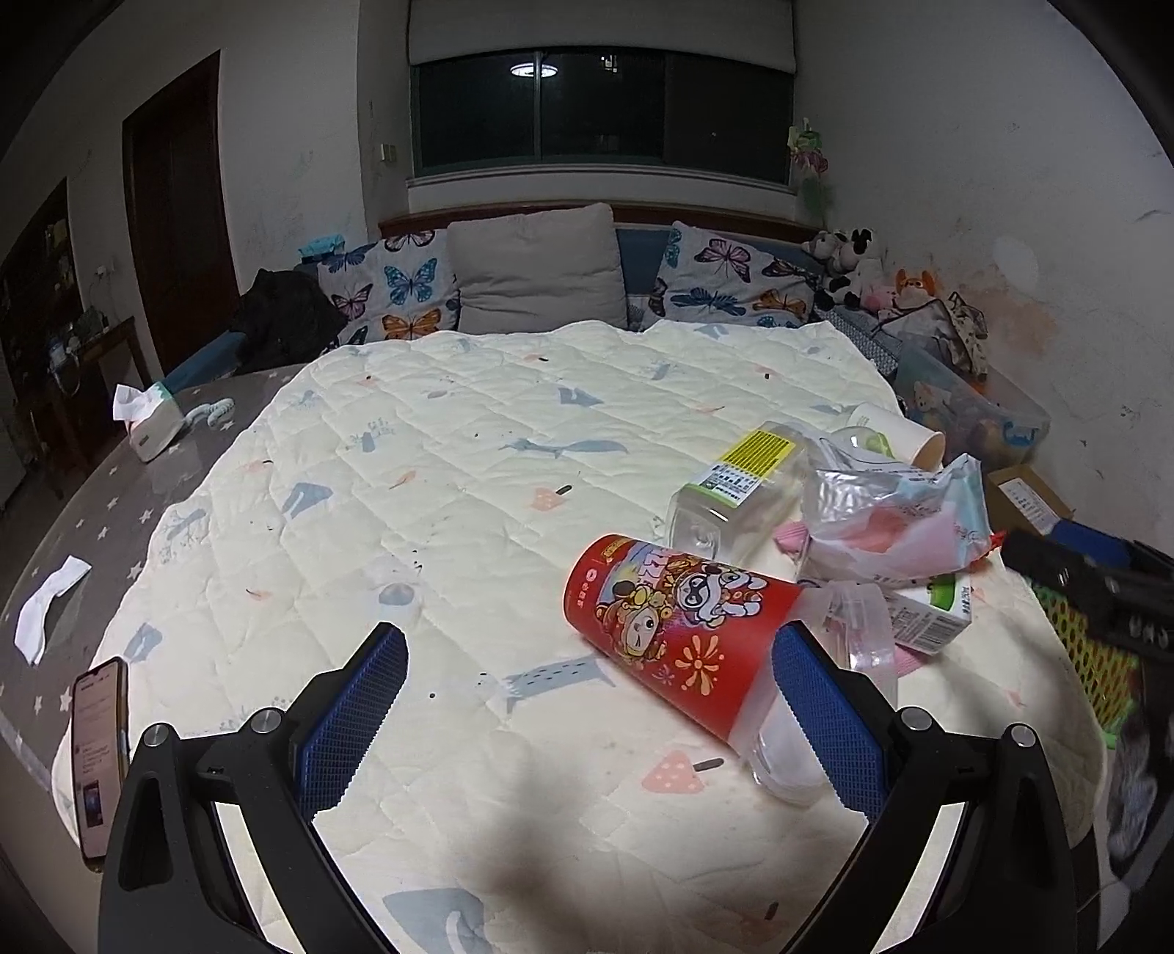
Input: One statement says the tissue box at column 931, row 614 is right of the image centre; another says it is left. Which should be accepted, the first or the second?
Output: The first.
Input: If a marble started at the plastic bag at column 882, row 521 and rolled straight toward the left edge of the photo, would it cross the photo's centre line?
Output: Yes.
